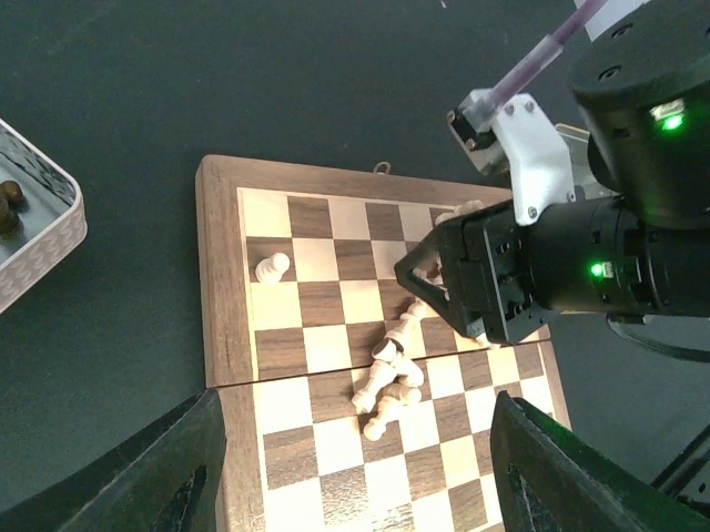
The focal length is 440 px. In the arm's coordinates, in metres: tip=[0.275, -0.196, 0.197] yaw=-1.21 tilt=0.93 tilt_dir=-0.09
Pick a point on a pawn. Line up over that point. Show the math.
Pawn: at (270, 270)
Spot straight below the gripper: (196, 423)
Offset right in the picture ≈ 0.023 m
Offset up in the picture ≈ 0.086 m
Picture right, in the arm's axes = (cos(yaw), sin(yaw)) = (cos(-1.21), sin(-1.21)) = (0.353, -0.936)
Picture up, in the arm's axes = (-sin(yaw), cos(yaw)) = (0.936, 0.353)
Move = offset right * picture right + offset up * picture up = 0.023 * (0.353, -0.936) + 0.086 * (0.936, 0.353) = (0.089, 0.009) m
Target = tip + move = (0.275, -0.196) + (0.089, 0.009) = (0.364, -0.187) m
Distance to move = sqrt(0.089^2 + 0.009^2) = 0.089 m
Lined up before the move (within 0.02 m)? 0.089 >= 0.02, so no
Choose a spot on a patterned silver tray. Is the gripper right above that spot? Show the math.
Patterned silver tray: at (52, 229)
Spot straight below the gripper: (196, 423)
Offset right in the picture ≈ -0.085 m
Offset up in the picture ≈ 0.082 m
Picture right, in the arm's axes = (cos(yaw), sin(yaw)) = (cos(-1.21), sin(-1.21)) = (0.353, -0.936)
Picture up, in the arm's axes = (-sin(yaw), cos(yaw)) = (0.936, 0.353)
Move = offset right * picture right + offset up * picture up = -0.085 * (0.353, -0.936) + 0.082 * (0.936, 0.353) = (0.047, 0.109) m
Target = tip + move = (0.275, -0.196) + (0.047, 0.109) = (0.322, -0.087) m
Distance to move = sqrt(0.047^2 + 0.109^2) = 0.119 m
Lined up (within 0.02 m)? 0.119 >= 0.02, so no
